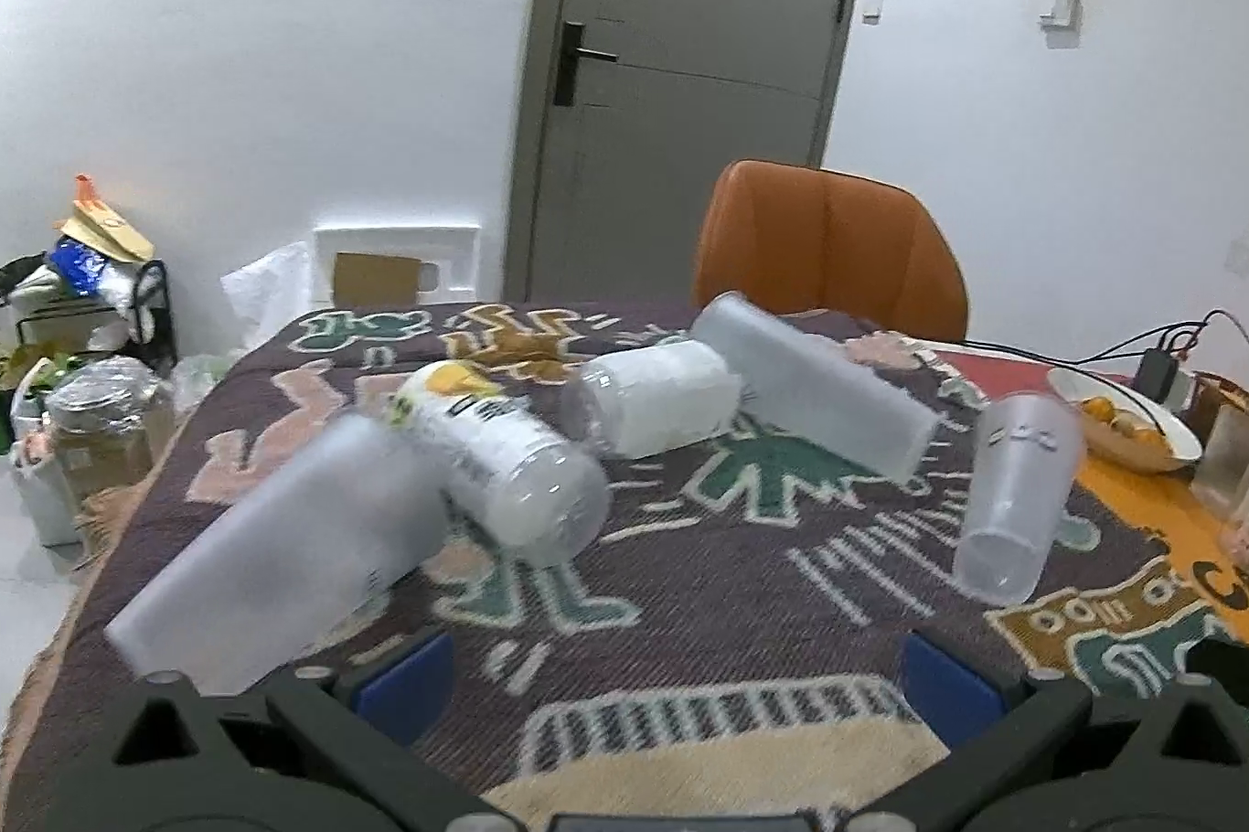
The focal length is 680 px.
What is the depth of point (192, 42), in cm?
111.2
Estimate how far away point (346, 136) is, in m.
1.413
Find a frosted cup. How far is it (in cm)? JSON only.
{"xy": [1031, 442], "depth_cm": 39.0}
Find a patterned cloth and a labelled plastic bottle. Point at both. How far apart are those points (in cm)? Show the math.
Patterned cloth: at (711, 661), depth ≈ 29.9 cm
Labelled plastic bottle: at (533, 488), depth ≈ 31.2 cm
Difference across the image ≈ 11.3 cm
Depth difference = 31.2 - 29.9 = 1.3 cm
Distance = √(difference across the image² + depth difference²) = √(11.3² + 1.3²) = 11.4 cm
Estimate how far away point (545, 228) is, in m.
1.713
